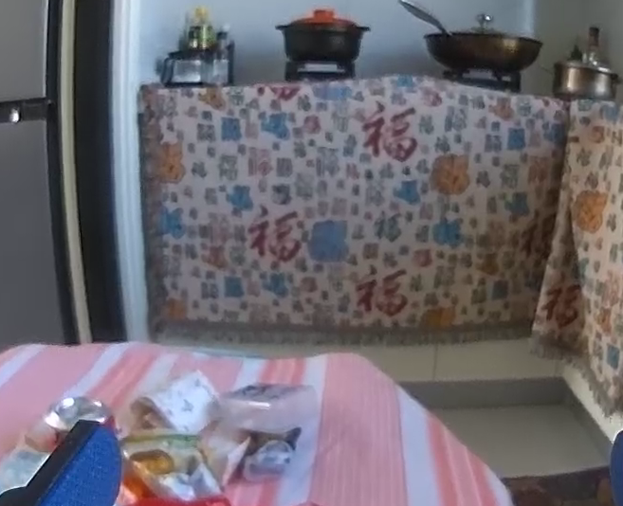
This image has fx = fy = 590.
### Say the depth of the surface at [26, 233]. [meters] Answer in JSON.
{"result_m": 1.25}

### Compute the depth of the surface at [473, 286] in camera coordinates. [meters] Answer in JSON.
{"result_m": 1.32}

### Find which of the surface at [609, 33] and the surface at [152, 223] lies farther from the camera. Answer in JSON.
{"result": "surface at [609, 33]"}

### Could you tell me how far apart the surface at [556, 55] and the surface at [609, 33] really are (meters)? Answer in JSON.
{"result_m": 0.25}

### From where the camera stands, is the surface at [556, 55] or the surface at [205, 323] closer? Answer in JSON.
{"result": "surface at [205, 323]"}

### Please report the distance between the lens and the surface at [126, 133]. [meters] Answer in JSON.
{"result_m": 1.21}

